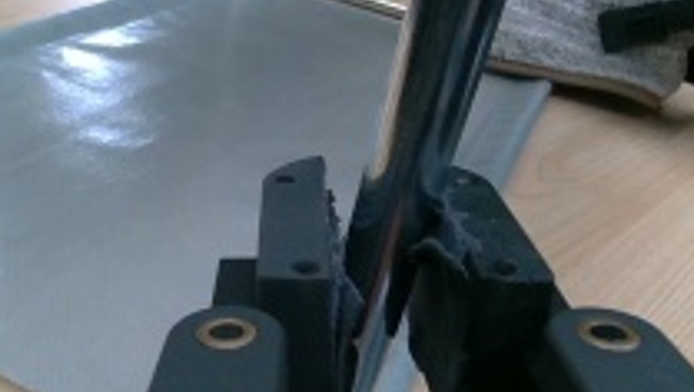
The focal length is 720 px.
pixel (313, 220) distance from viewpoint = 9 cm
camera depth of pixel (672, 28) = 44 cm
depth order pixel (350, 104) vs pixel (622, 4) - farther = pixel (622, 4)
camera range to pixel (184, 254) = 25 cm
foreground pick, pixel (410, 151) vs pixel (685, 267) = pixel (410, 151)
